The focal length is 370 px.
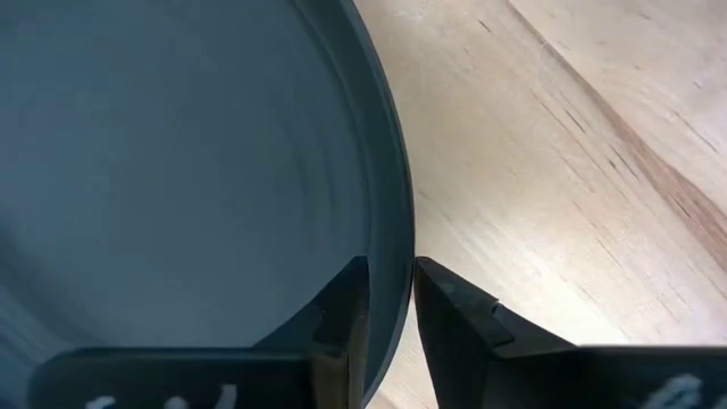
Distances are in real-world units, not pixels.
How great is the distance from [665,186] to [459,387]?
9.8cm

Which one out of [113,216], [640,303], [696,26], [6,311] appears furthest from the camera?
[6,311]

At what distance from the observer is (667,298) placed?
12.6 centimetres

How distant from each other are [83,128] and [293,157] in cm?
8.9

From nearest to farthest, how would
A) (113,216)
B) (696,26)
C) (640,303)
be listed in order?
(696,26) < (640,303) < (113,216)

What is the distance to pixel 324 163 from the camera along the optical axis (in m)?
0.131

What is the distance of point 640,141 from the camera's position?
113 mm

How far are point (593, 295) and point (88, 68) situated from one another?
205mm

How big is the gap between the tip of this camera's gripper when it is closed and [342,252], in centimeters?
3.6

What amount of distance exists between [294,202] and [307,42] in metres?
0.056

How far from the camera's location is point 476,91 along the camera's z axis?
118 millimetres

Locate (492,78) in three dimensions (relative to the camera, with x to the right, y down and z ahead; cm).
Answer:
(4.1, -4.1, 11.6)

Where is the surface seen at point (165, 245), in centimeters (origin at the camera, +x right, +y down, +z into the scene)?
(-8.4, 1.7, 15.5)

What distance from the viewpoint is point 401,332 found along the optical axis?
14.3 centimetres

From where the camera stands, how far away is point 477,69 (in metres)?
0.116

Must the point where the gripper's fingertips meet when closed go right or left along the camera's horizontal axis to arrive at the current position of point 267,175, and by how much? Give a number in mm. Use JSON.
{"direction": "left", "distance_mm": 46}

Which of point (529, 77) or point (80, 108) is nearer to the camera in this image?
point (529, 77)

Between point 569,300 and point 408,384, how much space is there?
7.6 cm

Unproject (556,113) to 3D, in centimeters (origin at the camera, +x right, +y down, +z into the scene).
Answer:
(6.1, -3.0, 11.5)

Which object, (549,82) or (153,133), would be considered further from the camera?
(153,133)

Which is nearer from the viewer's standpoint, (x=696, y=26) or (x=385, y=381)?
(x=696, y=26)

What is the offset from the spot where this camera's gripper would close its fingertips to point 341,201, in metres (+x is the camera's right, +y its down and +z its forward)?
(-0.018, -0.020, 0.025)

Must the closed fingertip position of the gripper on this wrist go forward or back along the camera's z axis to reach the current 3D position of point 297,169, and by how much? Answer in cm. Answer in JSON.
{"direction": "forward", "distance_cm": 2.4}

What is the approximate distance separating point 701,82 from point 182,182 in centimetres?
17.6

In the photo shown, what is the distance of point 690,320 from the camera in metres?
0.127

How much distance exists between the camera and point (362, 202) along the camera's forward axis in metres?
0.133

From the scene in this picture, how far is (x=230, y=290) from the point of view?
0.511 ft
